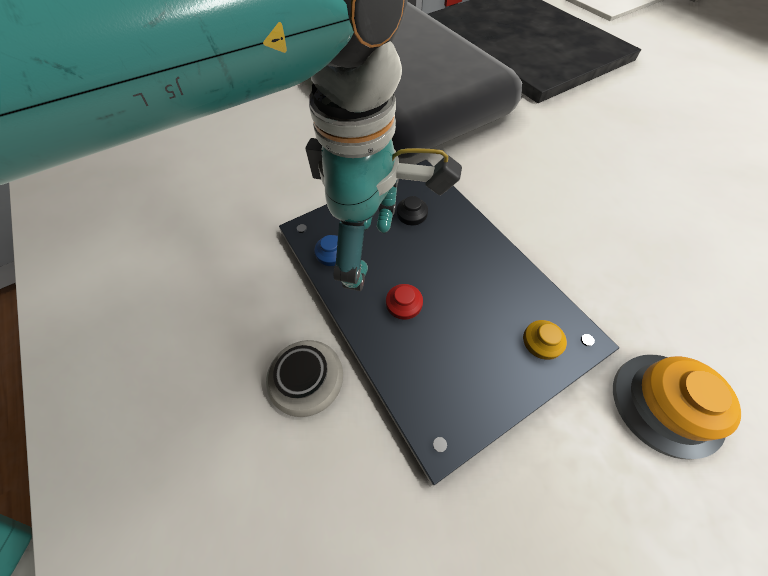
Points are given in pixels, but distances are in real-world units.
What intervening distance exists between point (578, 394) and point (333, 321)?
338mm

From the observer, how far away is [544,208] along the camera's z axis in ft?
1.959

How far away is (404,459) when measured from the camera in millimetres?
404

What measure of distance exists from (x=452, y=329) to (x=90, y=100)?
41.6 centimetres

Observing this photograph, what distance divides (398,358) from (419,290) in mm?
107

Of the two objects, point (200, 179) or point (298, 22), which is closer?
point (298, 22)

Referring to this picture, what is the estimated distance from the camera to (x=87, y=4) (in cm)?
11.2

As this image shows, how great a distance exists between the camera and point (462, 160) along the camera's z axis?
26.16 inches

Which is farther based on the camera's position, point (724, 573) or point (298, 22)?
point (724, 573)

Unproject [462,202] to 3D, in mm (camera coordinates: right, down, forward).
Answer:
(134, -146, 584)

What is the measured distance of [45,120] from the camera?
12.0cm

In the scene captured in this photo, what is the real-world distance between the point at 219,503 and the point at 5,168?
38.9cm

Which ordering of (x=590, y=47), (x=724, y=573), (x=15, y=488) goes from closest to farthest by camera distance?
(x=724, y=573)
(x=590, y=47)
(x=15, y=488)

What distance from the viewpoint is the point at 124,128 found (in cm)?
14.0

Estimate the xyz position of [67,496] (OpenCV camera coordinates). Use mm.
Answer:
(-363, 239, 393)

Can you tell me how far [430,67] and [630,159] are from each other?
0.423 m

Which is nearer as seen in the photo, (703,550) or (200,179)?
(703,550)

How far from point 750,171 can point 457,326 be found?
0.655 metres

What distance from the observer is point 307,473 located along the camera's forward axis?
39.9 centimetres

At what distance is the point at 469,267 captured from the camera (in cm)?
51.7

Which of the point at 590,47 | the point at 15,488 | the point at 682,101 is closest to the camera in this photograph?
the point at 682,101

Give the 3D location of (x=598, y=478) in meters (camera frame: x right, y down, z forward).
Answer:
(0.244, 0.217, 0.389)

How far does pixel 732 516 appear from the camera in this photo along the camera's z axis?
369 mm
